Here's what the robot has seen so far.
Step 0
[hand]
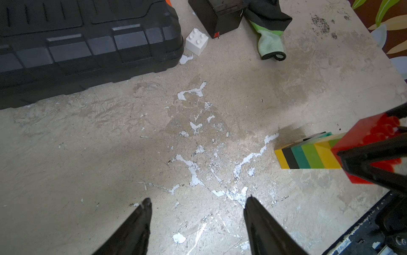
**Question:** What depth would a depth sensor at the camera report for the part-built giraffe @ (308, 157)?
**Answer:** From the lens, the part-built giraffe @ (308, 157) is about 19.4 cm away.

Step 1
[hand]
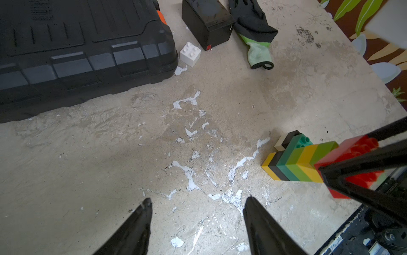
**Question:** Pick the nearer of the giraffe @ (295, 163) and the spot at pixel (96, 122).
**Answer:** Comparing how far the giraffe @ (295, 163) and the spot at pixel (96, 122) are from the camera, the nearer is the giraffe @ (295, 163).

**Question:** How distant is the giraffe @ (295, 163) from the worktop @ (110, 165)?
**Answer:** The actual distance between the worktop @ (110, 165) and the giraffe @ (295, 163) is close to 26.6 cm.

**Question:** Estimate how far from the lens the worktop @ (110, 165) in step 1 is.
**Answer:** The camera depth at the worktop @ (110, 165) in step 1 is 21.5 cm.

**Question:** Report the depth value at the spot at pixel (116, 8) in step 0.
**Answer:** From the lens, the spot at pixel (116, 8) in step 0 is about 17.9 cm away.

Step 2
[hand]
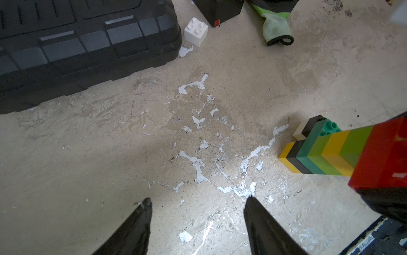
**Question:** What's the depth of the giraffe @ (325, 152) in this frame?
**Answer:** The distance between the lens and the giraffe @ (325, 152) is 15.6 cm.

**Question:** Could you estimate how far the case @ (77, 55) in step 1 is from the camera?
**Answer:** The camera's distance to the case @ (77, 55) in step 1 comes out to 17.4 cm.

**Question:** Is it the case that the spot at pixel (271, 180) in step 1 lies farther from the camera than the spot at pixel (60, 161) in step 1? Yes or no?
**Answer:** Yes

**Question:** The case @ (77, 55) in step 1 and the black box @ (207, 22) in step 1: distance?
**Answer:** Straight-line distance, the case @ (77, 55) in step 1 to the black box @ (207, 22) in step 1: 22.0 cm.

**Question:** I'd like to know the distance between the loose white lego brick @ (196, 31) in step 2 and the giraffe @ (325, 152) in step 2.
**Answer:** A string stretched from the loose white lego brick @ (196, 31) in step 2 to the giraffe @ (325, 152) in step 2 would measure 24.6 cm.

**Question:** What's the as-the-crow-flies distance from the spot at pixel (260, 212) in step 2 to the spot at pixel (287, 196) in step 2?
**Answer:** The vector from the spot at pixel (260, 212) in step 2 to the spot at pixel (287, 196) in step 2 has a length of 18.0 cm.

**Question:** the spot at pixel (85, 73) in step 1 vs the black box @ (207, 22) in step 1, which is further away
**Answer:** Of the spot at pixel (85, 73) in step 1 and the black box @ (207, 22) in step 1, the one sitting further away is the black box @ (207, 22) in step 1.

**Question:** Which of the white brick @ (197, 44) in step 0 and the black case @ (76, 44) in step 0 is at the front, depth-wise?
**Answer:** From the camera's viewpoint, the closer of the white brick @ (197, 44) in step 0 and the black case @ (76, 44) in step 0 is the black case.

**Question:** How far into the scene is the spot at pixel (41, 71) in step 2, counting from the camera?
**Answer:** The range from the camera to the spot at pixel (41, 71) in step 2 is 15.7 cm.

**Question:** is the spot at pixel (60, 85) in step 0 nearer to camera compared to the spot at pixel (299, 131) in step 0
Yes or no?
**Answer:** Yes

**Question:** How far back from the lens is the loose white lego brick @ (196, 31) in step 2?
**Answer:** The image puts the loose white lego brick @ (196, 31) in step 2 at a depth of 24.5 cm.

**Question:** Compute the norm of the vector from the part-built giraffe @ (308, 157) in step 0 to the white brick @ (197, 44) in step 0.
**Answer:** In the real scene, the part-built giraffe @ (308, 157) in step 0 and the white brick @ (197, 44) in step 0 are separated by 24.6 cm, point to point.

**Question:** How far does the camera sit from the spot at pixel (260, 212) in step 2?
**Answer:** The camera sees the spot at pixel (260, 212) in step 2 at a depth of 7.9 cm.

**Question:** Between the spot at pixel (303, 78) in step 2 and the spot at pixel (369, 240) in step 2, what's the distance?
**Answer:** The 3D distance between the spot at pixel (303, 78) in step 2 and the spot at pixel (369, 240) in step 2 comes to 26.2 cm.

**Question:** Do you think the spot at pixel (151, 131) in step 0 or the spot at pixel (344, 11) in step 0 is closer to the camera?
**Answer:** Weighing the spot at pixel (151, 131) in step 0 against the spot at pixel (344, 11) in step 0 for camera distance, the nearer is the spot at pixel (151, 131) in step 0.

